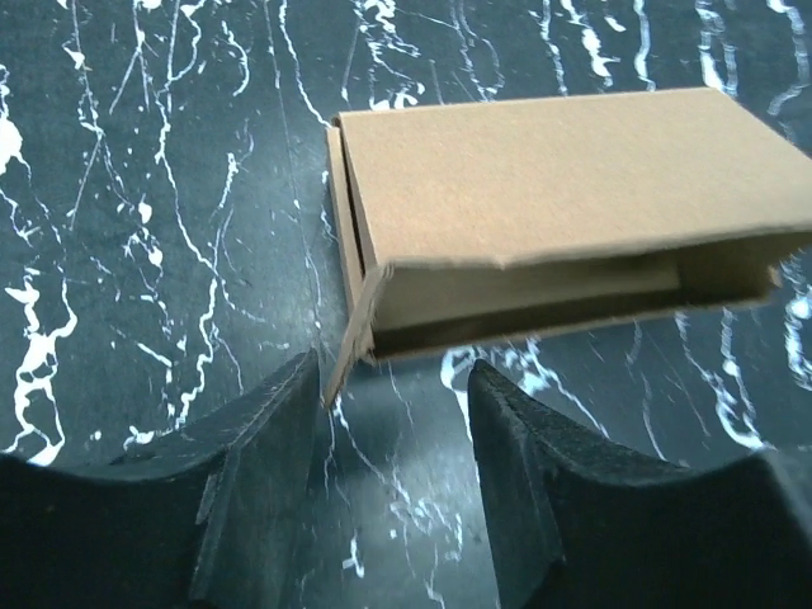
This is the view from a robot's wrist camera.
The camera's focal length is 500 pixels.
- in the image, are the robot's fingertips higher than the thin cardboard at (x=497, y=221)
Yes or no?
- No.
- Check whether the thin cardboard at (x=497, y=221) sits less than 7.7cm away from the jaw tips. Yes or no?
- Yes.
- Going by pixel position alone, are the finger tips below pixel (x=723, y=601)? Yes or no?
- No.
